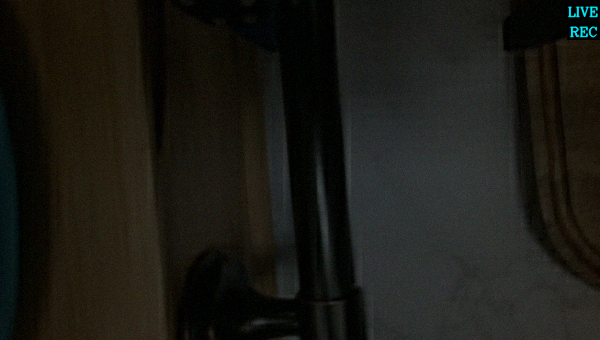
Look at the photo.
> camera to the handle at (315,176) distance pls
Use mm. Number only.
154
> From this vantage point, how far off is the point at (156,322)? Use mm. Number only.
122
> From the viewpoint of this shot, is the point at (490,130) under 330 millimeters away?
Yes
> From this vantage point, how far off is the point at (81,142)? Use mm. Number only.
124
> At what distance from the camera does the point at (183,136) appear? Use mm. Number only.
157
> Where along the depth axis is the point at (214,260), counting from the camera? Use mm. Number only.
167
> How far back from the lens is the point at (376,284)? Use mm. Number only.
242
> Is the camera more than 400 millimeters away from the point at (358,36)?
No
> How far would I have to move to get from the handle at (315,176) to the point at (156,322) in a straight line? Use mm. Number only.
68
